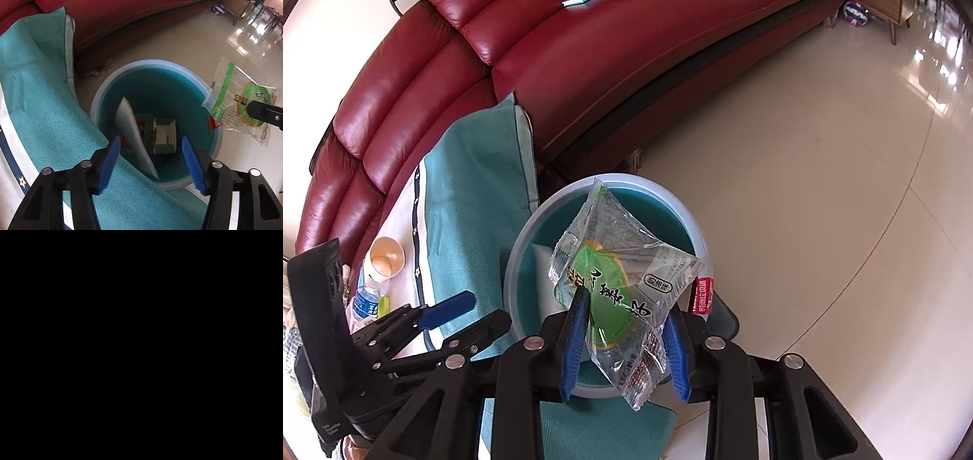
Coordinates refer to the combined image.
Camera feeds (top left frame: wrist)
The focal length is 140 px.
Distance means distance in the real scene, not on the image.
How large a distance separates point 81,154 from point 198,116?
0.807 feet

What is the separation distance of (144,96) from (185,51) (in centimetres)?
69.0

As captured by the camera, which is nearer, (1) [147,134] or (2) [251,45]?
(1) [147,134]

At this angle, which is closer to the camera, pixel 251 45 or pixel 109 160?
pixel 109 160

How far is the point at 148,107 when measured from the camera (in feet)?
1.337

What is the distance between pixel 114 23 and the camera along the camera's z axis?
0.399 meters

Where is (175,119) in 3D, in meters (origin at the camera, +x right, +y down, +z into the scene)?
(0.094, 0.013, 0.381)

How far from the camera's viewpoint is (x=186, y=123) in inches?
13.58

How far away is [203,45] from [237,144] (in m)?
0.779

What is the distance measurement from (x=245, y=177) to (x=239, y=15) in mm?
1861

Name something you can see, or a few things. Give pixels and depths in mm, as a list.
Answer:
- wrapper (239, 102): 119 mm

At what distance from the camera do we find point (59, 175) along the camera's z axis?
0.070m

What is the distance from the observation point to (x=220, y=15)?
117.4 cm

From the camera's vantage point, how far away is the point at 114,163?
0.320 feet

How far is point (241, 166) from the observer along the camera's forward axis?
0.634m

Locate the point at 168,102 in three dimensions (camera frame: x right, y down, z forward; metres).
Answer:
(0.070, -0.034, 0.352)

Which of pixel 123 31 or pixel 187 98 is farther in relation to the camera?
pixel 123 31

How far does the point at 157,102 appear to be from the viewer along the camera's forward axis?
37.4 cm
